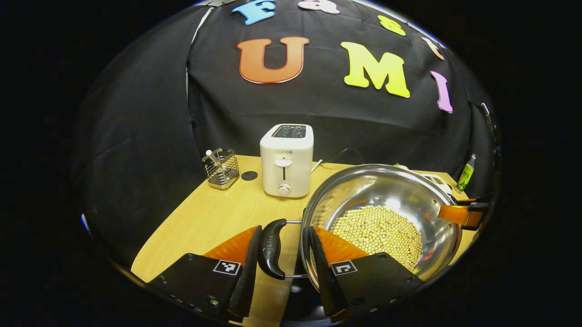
1. the depth at the pot @ <382, 217>?
203 mm.
2. Which one is more distant from the lens: point <197, 228> or point <240, 160>?
Point <240, 160>.
3. What's the depth of point <220, 217> in this frame?
279 mm.
4. Which of these two is further from the camera: point <294, 212>, point <240, 102>?
Point <240, 102>.
5. What distance is point <328, 213> from the camera at?
204 mm.
